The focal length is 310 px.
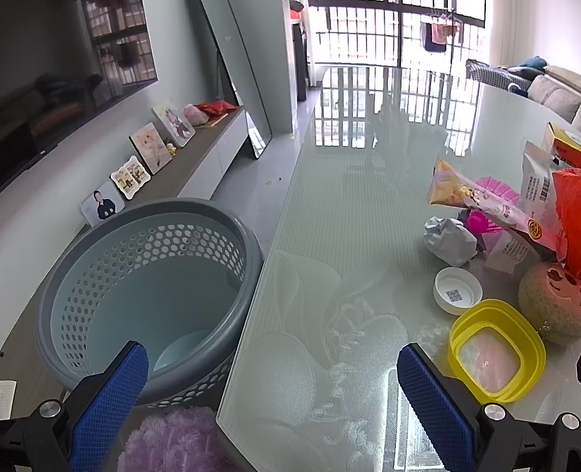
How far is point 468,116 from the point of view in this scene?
55.3 centimetres

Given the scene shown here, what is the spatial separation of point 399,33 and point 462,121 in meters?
3.524

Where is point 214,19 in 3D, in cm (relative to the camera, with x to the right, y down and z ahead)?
(-42.6, -131.1, 149.7)

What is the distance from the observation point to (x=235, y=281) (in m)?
0.388

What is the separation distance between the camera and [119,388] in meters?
0.077

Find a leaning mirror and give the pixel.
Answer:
(227, 55)

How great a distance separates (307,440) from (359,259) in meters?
0.148

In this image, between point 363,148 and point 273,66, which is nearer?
point 363,148

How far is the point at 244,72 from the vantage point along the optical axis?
6.287ft

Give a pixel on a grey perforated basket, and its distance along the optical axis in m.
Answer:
(151, 293), 0.420 m

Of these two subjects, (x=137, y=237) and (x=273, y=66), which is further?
(x=273, y=66)

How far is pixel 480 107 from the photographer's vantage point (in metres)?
0.618

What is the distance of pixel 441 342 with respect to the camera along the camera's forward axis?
0.609 ft

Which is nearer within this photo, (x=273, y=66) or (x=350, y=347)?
(x=350, y=347)

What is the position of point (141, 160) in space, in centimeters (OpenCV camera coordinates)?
(-57.9, -30.4, 110.1)

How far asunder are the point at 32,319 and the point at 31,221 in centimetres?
28.4

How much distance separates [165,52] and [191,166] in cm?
71.4

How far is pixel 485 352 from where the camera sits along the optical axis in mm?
174

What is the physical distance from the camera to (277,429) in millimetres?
151
